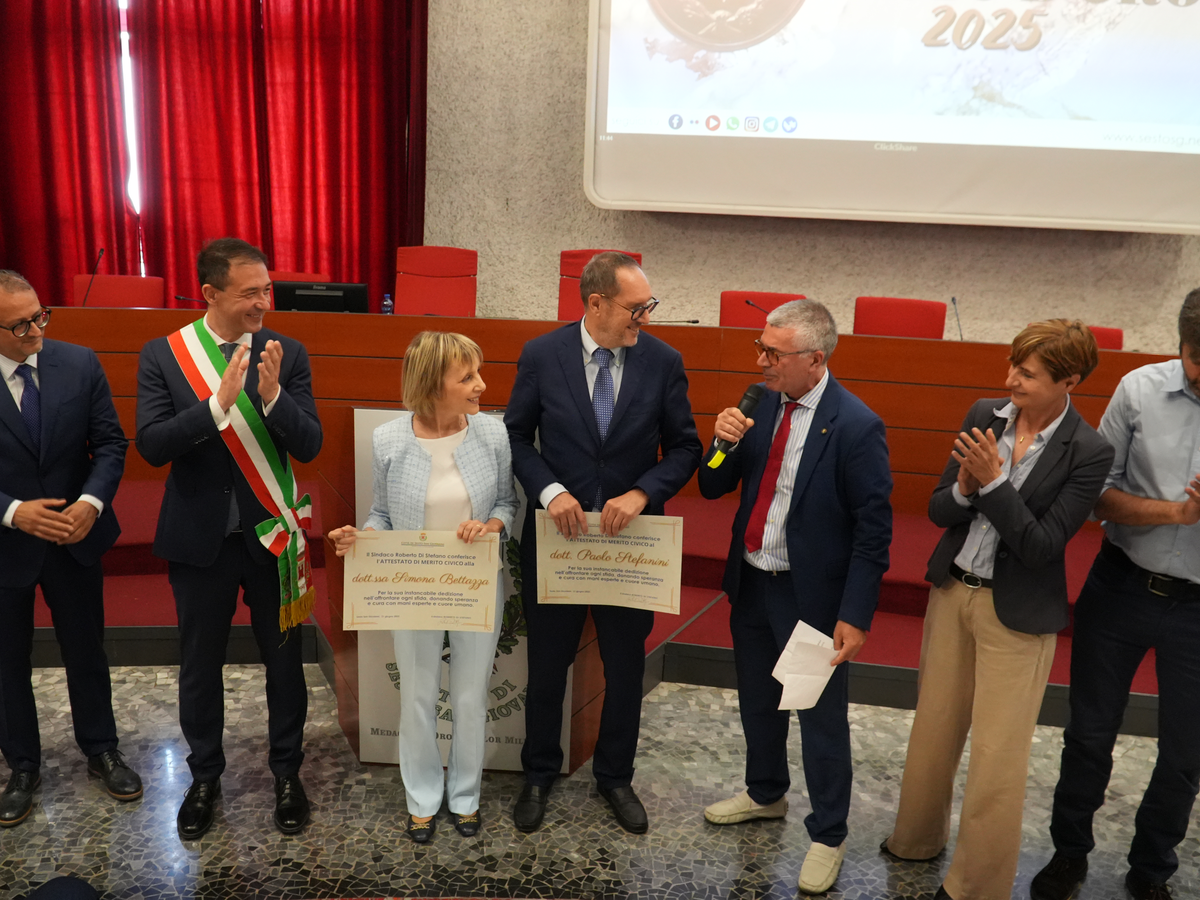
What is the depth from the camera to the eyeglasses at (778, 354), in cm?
288.3
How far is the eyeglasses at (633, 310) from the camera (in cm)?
293.2
